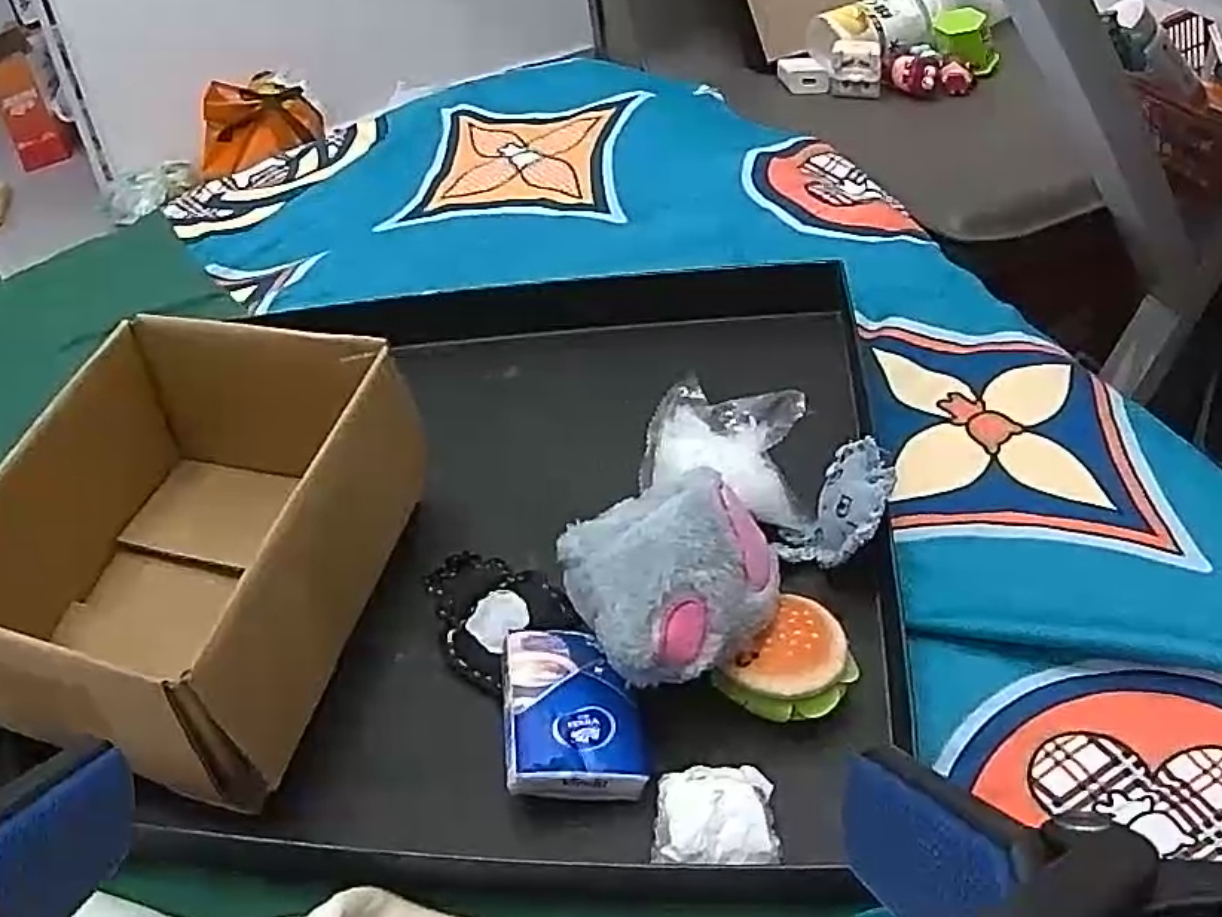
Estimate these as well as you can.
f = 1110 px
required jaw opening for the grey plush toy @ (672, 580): 3.0 inches
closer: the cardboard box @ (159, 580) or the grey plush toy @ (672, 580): the grey plush toy
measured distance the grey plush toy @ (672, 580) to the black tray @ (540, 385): 9.3 inches
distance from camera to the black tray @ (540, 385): 24.3 inches
